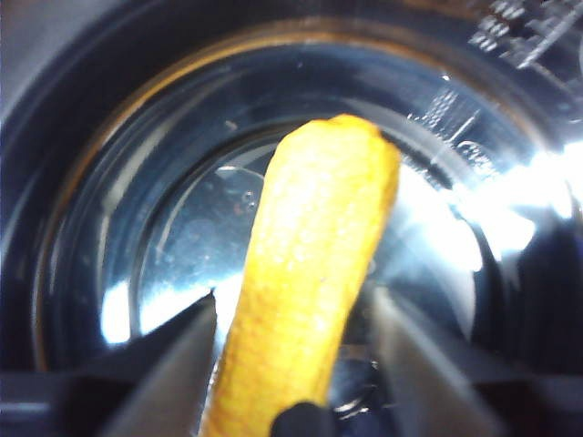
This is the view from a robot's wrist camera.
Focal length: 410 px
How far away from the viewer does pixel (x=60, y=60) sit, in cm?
11.6 centimeters
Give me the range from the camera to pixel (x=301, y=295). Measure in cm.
10.3 centimeters
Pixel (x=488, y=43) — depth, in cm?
11.8 centimeters
